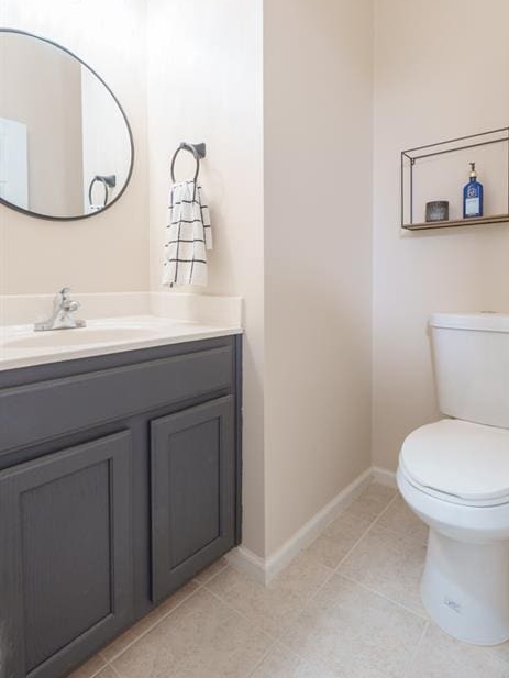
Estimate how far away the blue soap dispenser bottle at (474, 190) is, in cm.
155.9
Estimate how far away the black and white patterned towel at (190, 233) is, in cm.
136.3
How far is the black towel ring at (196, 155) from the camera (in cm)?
142.5
